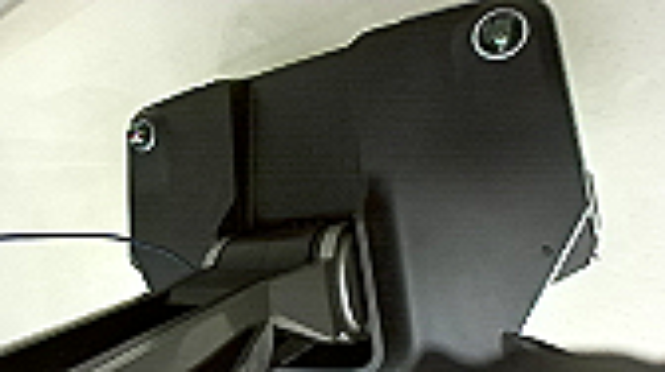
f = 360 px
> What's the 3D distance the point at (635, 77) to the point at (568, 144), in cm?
33.1 centimetres
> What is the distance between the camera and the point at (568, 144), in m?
0.362 metres
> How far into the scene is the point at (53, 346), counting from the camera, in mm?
225 millimetres
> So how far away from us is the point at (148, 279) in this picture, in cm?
57.8 centimetres
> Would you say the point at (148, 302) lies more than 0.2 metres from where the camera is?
yes
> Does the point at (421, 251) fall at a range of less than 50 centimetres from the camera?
yes
